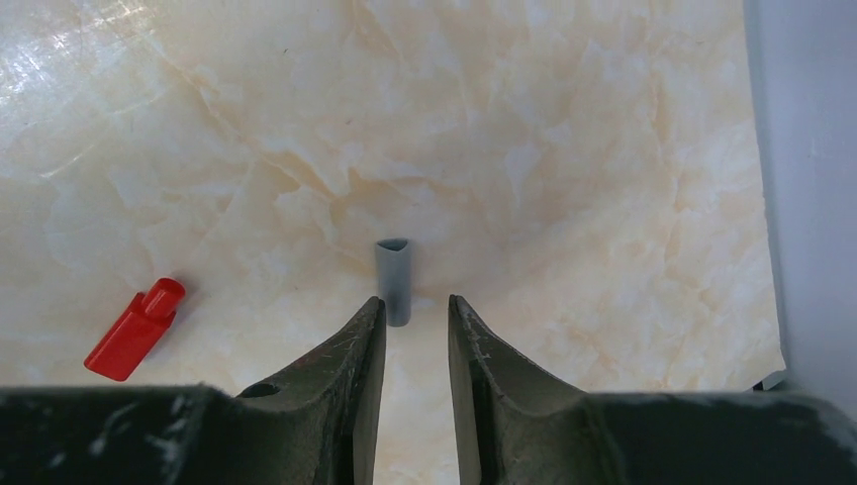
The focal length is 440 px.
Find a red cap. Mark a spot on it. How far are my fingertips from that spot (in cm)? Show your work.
Where the fingertips would meet: at (417, 305), depth ≈ 14.9 cm
Red cap: at (135, 329), depth ≈ 13.2 cm
Forward = object depth − fingertip depth = 13.2 − 14.9 = -1.7 cm
Right of the fingertips ≈ -8.5 cm
Down from the fingertips ≈ 0.5 cm
Total distance = √(forward² + right² + down²) = √((-1.7)² + (-8.5)² + 0.5²) = 8.7 cm
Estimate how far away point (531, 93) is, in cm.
15.2
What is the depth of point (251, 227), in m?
0.141
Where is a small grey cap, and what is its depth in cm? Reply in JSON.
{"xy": [394, 274], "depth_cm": 15.9}
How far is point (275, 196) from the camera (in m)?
0.140
